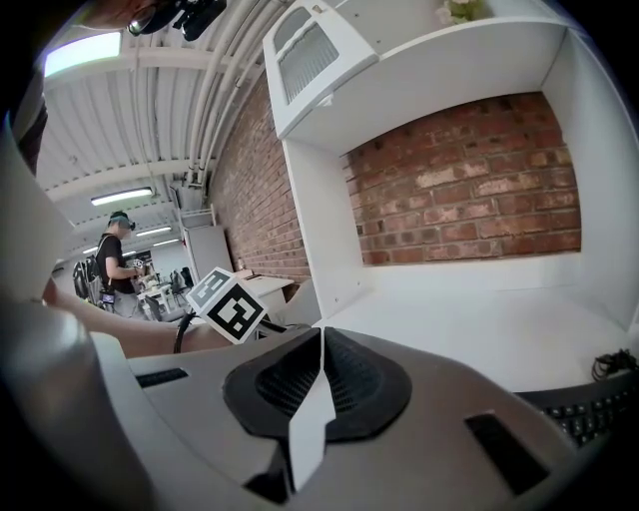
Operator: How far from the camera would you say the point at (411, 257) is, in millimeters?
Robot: About 485 mm
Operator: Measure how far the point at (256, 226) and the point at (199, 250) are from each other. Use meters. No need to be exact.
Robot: About 1.20 m
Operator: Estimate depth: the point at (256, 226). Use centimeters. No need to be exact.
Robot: About 129 cm
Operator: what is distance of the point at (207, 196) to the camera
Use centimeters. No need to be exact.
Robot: About 285 cm
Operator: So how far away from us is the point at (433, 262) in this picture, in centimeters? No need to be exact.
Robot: About 43 cm
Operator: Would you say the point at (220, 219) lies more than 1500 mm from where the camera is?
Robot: Yes
